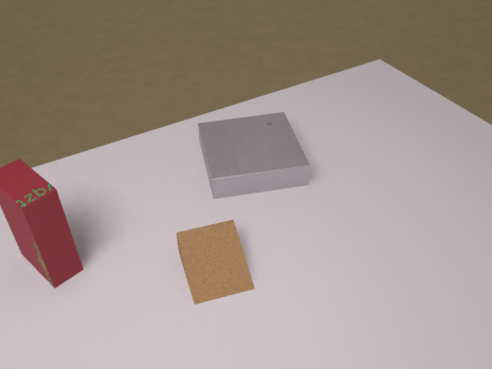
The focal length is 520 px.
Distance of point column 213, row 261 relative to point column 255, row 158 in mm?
About 115 millimetres.
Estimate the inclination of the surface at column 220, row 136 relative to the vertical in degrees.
About 90 degrees.
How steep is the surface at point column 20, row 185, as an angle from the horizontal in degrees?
About 0 degrees.
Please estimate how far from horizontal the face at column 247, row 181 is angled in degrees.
About 90 degrees.
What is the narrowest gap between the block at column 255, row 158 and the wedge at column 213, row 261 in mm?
About 52 millimetres.
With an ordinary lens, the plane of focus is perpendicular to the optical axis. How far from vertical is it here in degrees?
About 40 degrees.
